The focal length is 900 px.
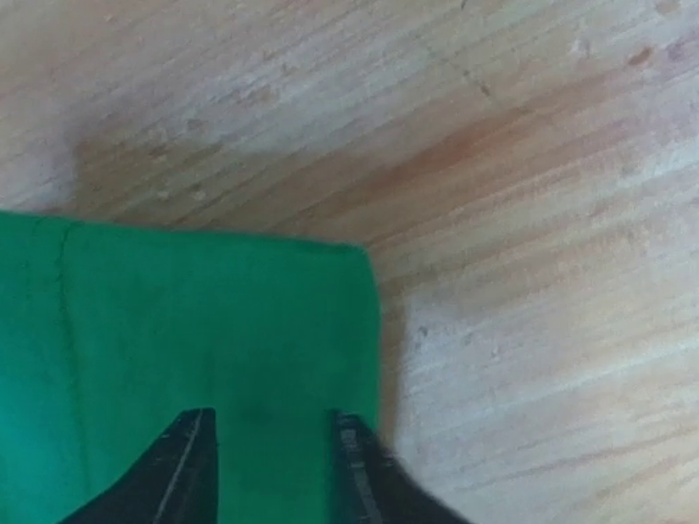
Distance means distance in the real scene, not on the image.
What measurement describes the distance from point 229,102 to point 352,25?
0.03 meters

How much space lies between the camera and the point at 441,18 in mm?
150

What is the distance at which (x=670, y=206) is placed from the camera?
15.5cm

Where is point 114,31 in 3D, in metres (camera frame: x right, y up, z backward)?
(-0.043, 0.041, -0.161)

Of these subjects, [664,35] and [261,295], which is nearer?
[664,35]

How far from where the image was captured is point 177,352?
173mm

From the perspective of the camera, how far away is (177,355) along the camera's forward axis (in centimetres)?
17.3

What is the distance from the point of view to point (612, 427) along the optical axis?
0.17m

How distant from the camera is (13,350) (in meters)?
0.18

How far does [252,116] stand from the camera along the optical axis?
16.2 centimetres

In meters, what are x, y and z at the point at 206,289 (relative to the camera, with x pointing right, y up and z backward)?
(-0.028, -0.005, -0.170)

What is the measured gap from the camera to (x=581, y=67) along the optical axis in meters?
0.15

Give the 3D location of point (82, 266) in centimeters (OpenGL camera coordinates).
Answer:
(-5.2, -0.1, -17.2)

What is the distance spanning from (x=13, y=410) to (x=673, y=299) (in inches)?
5.21

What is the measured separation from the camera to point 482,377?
175mm

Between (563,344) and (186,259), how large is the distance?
0.07 meters

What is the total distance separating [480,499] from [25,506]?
0.10 meters

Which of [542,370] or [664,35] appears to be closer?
[664,35]

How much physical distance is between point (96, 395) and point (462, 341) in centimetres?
7.4
